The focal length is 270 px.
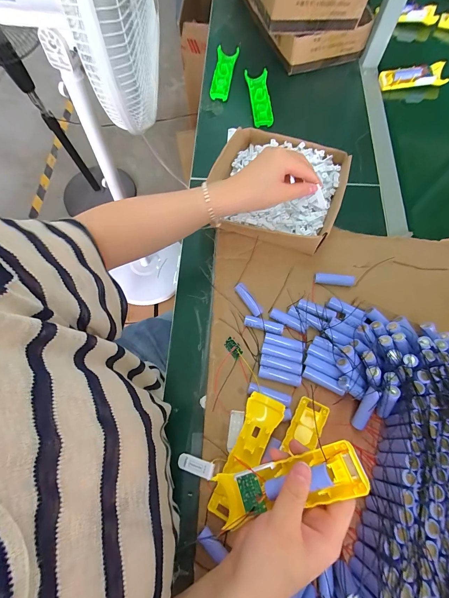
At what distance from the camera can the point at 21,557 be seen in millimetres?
152

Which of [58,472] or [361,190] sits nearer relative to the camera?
[58,472]

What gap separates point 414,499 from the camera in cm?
30.2

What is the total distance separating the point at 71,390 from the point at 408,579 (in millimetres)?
394

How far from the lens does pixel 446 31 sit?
2.606 ft

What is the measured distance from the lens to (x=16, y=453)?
0.174 meters

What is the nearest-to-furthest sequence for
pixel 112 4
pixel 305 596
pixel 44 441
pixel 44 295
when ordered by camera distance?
pixel 44 441
pixel 44 295
pixel 305 596
pixel 112 4

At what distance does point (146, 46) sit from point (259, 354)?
51.9 centimetres

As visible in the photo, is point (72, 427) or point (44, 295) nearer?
point (72, 427)

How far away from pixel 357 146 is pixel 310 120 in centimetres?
29.5

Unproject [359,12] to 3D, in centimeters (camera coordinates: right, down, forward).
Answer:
(28.7, -60.4, 60.3)

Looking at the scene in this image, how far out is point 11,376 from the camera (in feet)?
0.647

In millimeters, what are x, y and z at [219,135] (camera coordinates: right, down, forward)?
(-11, -412, 716)

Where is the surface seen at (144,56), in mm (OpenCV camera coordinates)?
(-127, -388, 464)

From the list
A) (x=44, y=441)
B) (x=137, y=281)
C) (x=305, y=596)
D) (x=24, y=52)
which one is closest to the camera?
(x=44, y=441)

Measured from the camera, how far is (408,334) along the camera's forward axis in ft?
1.289

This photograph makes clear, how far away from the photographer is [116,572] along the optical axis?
7.67 inches

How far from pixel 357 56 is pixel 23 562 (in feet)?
3.462

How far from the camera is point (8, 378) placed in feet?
0.640

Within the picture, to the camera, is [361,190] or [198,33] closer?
[361,190]

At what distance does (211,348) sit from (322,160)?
0.414 m

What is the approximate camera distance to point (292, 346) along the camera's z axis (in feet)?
1.432

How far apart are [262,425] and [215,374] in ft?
0.345
